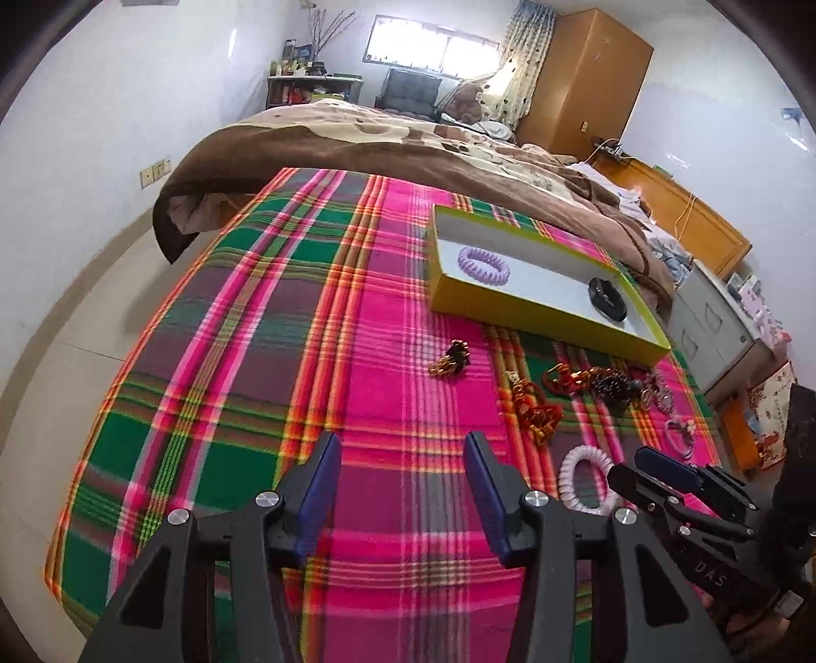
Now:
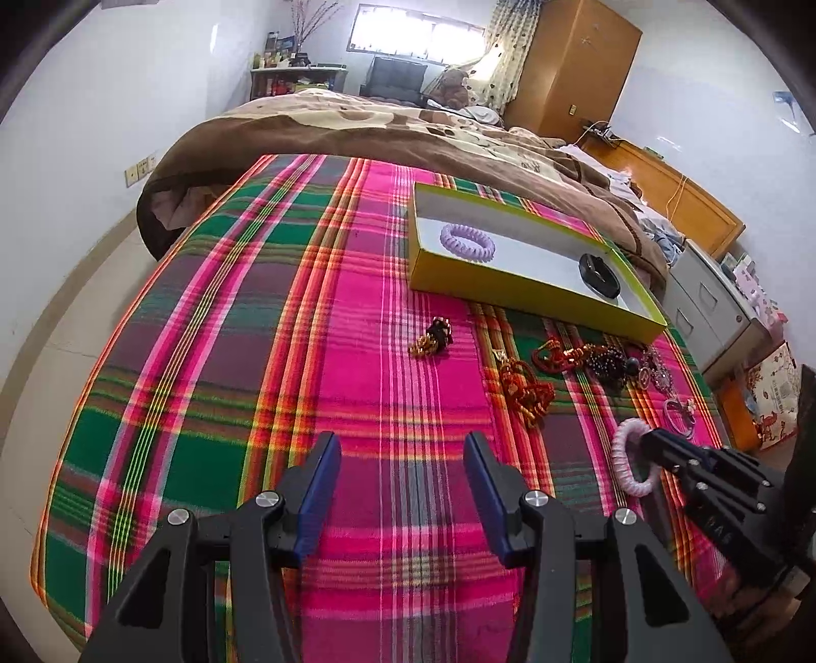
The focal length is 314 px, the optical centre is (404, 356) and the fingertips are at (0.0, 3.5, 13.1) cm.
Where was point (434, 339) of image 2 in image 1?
[453, 361]
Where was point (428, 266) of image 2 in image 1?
[447, 290]
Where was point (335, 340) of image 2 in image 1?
[361, 359]
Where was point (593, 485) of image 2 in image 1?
[595, 499]
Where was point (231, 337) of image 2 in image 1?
[259, 351]
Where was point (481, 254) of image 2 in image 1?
[496, 278]
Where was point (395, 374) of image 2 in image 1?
[416, 392]
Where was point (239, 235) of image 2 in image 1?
[265, 249]
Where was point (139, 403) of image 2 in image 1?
[170, 410]
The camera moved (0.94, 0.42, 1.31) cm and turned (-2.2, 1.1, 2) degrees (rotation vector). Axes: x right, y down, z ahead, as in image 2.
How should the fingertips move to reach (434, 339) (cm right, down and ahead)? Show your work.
Same point in image 1: (453, 361)
Lens distortion: small
With the camera's turn undone = (453, 361) rotated by (2.2, -1.1, -2) degrees = (447, 347)
Shift in x = 447 − 434 = 13 px
Pixels from centre = 447 − 404 = 43 px
Depth = (focal length × move right − pixels from centre × move ahead) / shift = (314 × 0.94 − 43 × 1.31) / 13 = (295.16 − 56.33) / 13 = 238.83 / 13 = 18.4 cm
Right of the camera = (x − centre x) × depth / focal length = (434 − 404) × 18.4 / 314 = 1.8 cm
Down from the camera = (y − centre y) × depth / focal length = (339 − 356) × 18.4 / 314 = -1.0 cm
From the fingertips = (right, down, depth) − fingertips = (1.8, -1.0, 18.4) − (0.0, 3.5, 13.1) = (1.8, -4.5, 5.3) cm
If I closed now, would that point be between the fingertips? no
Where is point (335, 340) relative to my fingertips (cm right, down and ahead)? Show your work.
Same point in image 1: (361, 359)
Lens distortion: small
With the camera's turn undone = (361, 359) rotated by (2.2, -1.1, -2) degrees = (355, 349)
Shift in x = 355 − 335 = 20 px
Pixels from centre = 355 − 404 = -49 px
Depth = (focal length × move right − pixels from centre × move ahead) / shift = (314 × 0.94 − (-49) × 1.31) / 20 = (295.16 − (-64.19)) / 20 = 359.35 / 20 = 18.0 cm
Right of the camera = (x − centre x) × depth / focal length = (335 − 404) × 18.0 / 314 = -4.0 cm
Down from the camera = (y − centre y) × depth / focal length = (340 − 356) × 18.0 / 314 = -0.9 cm
From the fingertips = (right, down, depth) − fingertips = (-4.0, -0.9, 18.0) − (0.0, 3.5, 13.1) = (-4.0, -4.4, 4.9) cm
If I closed now, would that point be between the fingertips? no
